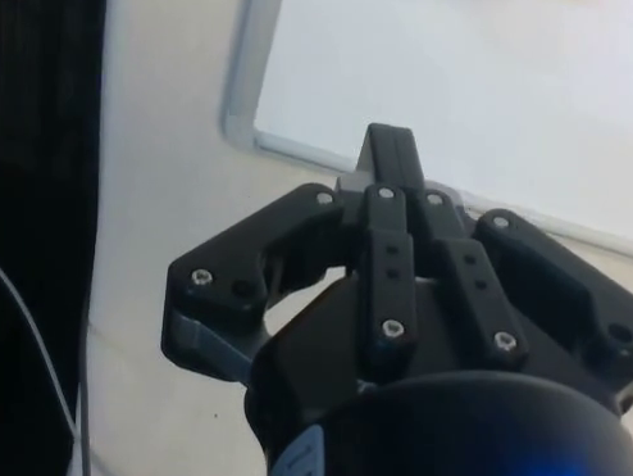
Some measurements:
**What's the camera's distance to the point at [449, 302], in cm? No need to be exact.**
15 cm

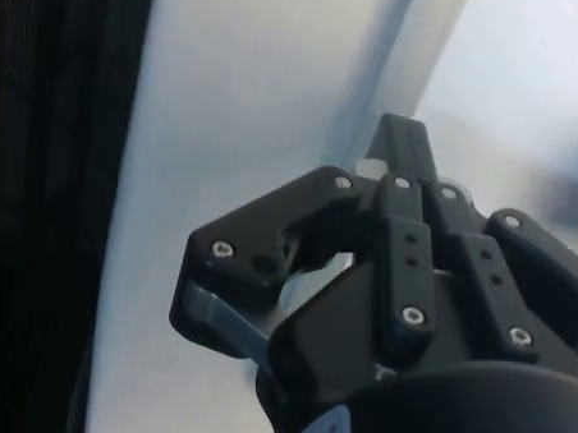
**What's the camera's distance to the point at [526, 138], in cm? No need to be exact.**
30 cm

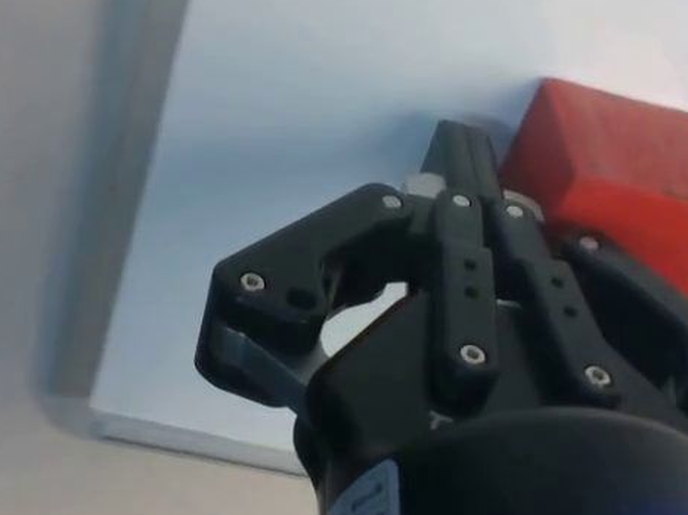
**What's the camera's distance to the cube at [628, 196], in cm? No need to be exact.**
23 cm

